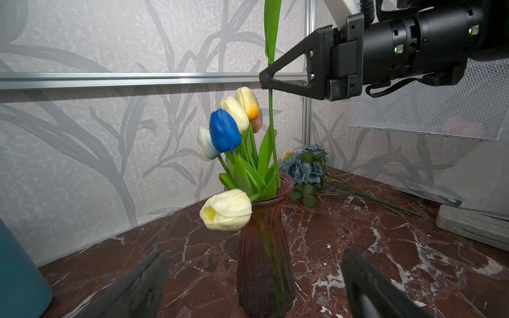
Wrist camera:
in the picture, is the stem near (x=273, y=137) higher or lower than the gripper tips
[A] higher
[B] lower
A
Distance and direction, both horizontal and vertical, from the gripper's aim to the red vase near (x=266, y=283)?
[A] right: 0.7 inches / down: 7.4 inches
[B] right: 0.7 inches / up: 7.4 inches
A
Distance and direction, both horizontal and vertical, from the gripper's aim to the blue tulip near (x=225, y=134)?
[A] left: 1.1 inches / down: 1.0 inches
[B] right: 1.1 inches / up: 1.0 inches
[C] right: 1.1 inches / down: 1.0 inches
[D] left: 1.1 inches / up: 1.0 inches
D
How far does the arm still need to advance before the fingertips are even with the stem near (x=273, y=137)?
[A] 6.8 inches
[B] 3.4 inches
A
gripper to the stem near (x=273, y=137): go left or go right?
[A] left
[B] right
B
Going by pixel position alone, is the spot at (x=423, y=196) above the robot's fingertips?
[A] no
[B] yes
B
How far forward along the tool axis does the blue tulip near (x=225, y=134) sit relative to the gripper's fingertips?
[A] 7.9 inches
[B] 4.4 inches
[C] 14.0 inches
B
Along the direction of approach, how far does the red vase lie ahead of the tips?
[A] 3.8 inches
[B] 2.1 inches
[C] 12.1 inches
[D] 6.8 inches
A
